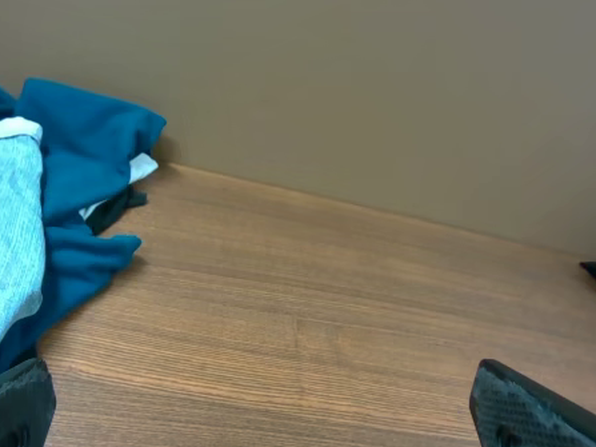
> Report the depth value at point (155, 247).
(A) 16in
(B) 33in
A
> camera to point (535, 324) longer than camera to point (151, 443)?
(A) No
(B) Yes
B
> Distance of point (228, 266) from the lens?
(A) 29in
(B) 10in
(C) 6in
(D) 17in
D
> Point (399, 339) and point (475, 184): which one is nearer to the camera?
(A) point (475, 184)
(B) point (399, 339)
B
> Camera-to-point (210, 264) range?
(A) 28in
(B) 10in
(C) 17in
C
